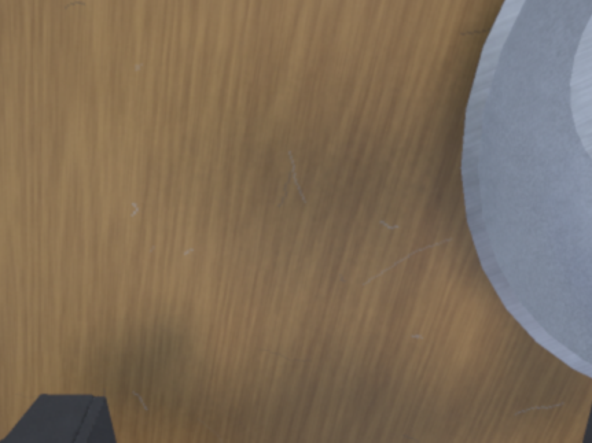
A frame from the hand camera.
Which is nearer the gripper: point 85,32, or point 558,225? point 558,225
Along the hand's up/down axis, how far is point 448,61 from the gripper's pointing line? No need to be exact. up 4 cm
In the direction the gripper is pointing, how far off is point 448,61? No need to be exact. roughly 7 cm
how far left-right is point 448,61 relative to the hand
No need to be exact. right 2 cm
